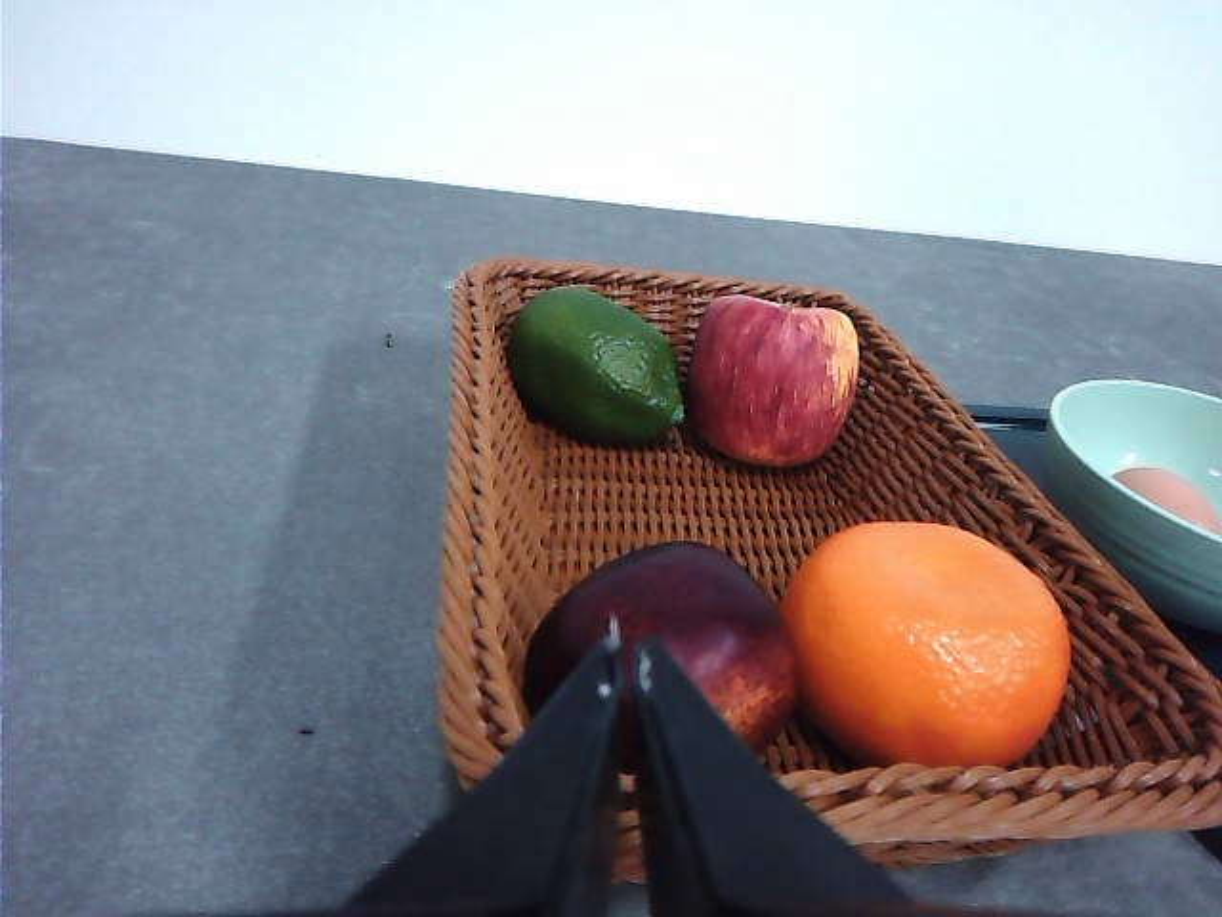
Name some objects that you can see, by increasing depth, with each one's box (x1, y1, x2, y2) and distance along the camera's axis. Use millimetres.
red apple: [525, 543, 796, 772], 207 mm
orange fruit: [781, 522, 1071, 766], 217 mm
brown wicker basket: [439, 260, 1222, 865], 227 mm
red apple: [687, 294, 859, 466], 340 mm
green avocado: [508, 287, 684, 445], 349 mm
light green bowl: [1044, 380, 1222, 632], 392 mm
pink egg: [1113, 468, 1222, 533], 395 mm

